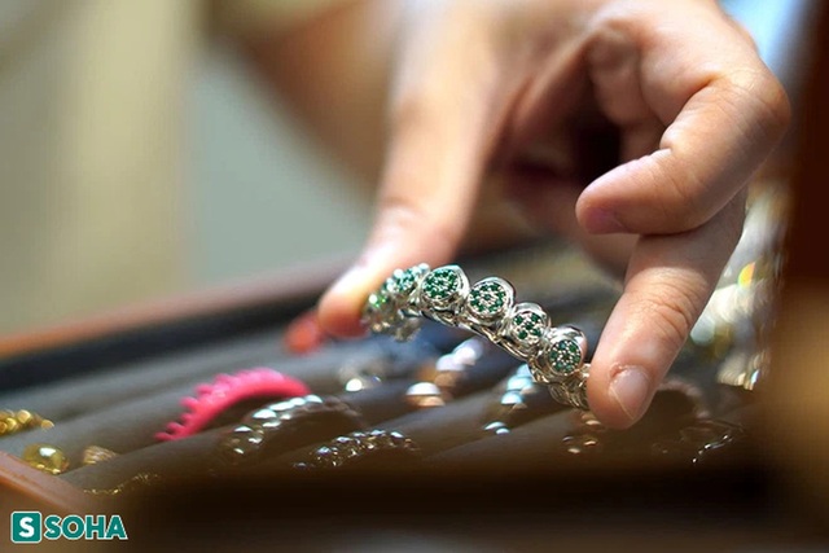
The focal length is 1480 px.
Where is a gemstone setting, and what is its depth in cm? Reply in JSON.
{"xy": [526, 327], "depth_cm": 30.2}
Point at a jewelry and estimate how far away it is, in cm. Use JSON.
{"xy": [485, 321], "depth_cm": 30.5}
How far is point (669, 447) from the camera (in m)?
0.298
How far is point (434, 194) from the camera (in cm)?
36.3
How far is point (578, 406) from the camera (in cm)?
30.6
